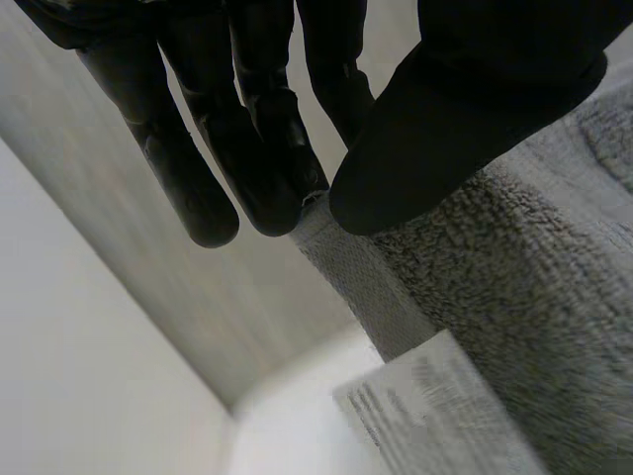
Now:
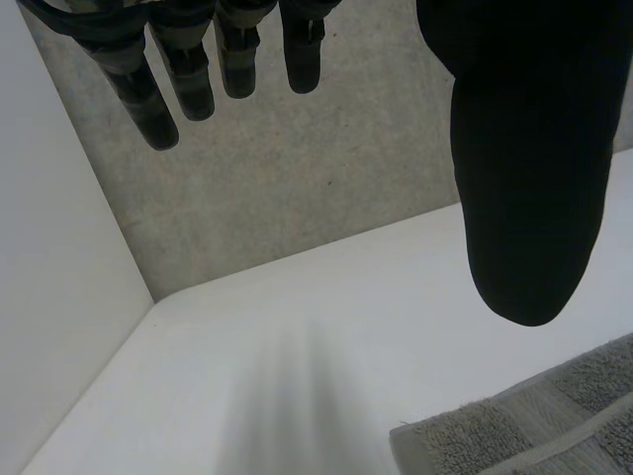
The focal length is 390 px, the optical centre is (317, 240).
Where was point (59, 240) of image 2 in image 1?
[126, 399]
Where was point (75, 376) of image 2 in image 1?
out of view
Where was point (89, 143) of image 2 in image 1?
[119, 267]
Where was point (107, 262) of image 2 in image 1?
[174, 393]
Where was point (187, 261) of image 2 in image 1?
[250, 357]
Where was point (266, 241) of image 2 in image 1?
[327, 316]
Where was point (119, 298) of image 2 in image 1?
[197, 427]
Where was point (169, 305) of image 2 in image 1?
[247, 413]
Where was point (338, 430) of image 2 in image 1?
out of view
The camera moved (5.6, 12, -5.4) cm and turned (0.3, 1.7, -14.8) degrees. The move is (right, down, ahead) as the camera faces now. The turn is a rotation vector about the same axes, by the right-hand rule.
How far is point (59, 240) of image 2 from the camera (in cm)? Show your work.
Same point in image 1: (126, 399)
Lens distortion: small
Corrected for the turn = (126, 399) rotated by (-0.3, -1.7, 14.8) degrees = (76, 347)
Parallax in y = 347 − 240 = 107 px
Pixels from centre = 347 − 240 = 107 px
Depth = (focal length × move down − pixels from centre × move ahead) / parallax = (390 × 12 − 107 × (-5.4)) / 107 = (4680 − (-577.8)) / 107 = 5257.8 / 107 = 49.1 cm
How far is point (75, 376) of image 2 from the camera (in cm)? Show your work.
Same point in image 1: out of view, so can't triangulate
Estimated depth ≈ 43.6 cm
